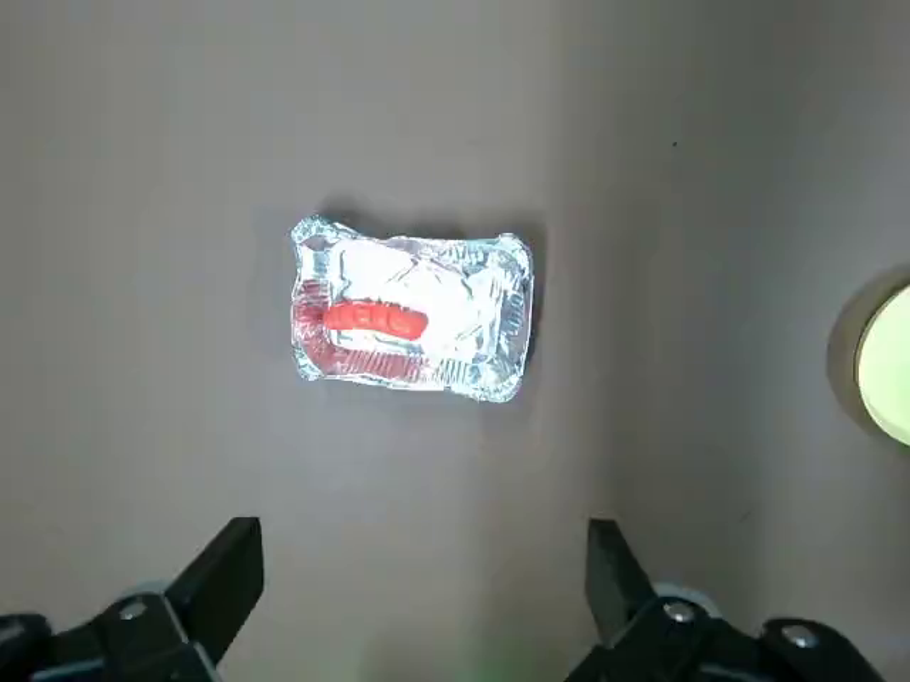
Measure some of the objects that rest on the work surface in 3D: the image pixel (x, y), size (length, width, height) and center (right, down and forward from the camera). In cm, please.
- silver foil tray: [474, 299], [22.5, 15.2, 4.7], [-4.1, -3.1, 53.8] cm

